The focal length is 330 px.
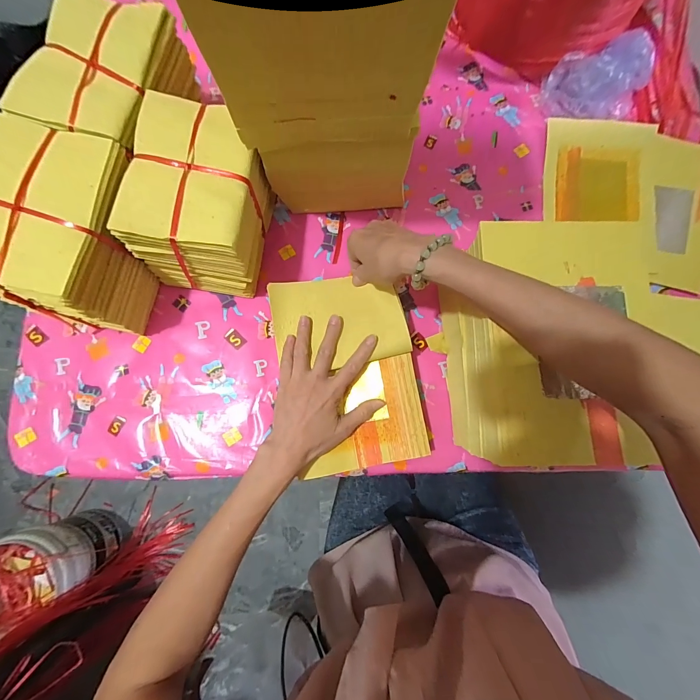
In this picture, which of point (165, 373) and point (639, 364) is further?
point (165, 373)

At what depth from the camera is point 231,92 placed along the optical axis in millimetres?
255

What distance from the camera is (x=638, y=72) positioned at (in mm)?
481

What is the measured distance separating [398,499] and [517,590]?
0.698ft

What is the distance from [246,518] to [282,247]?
0.341 m

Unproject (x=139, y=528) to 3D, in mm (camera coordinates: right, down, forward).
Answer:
(-682, 578, 1056)

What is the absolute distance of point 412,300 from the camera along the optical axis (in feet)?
1.494

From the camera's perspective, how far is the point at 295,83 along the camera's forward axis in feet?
0.843

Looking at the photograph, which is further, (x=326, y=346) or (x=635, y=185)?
(x=635, y=185)

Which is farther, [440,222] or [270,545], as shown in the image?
[270,545]

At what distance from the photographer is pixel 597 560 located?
2.246ft

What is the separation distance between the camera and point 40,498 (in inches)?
41.84

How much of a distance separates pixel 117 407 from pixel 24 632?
0.761 meters

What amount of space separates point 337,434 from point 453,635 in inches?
7.81

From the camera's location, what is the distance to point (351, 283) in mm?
413

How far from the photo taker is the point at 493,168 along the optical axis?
0.497 meters

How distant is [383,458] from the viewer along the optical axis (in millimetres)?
390

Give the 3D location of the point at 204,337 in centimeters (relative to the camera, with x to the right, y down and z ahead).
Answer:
(-19.5, -1.7, 43.4)

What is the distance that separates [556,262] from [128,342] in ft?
1.660

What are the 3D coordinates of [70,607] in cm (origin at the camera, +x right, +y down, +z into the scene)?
(-69.4, 63.9, 80.8)

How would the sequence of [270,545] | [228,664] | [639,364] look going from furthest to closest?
[270,545]
[228,664]
[639,364]

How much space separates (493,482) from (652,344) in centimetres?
46.3

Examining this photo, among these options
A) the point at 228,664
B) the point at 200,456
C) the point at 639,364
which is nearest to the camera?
the point at 639,364
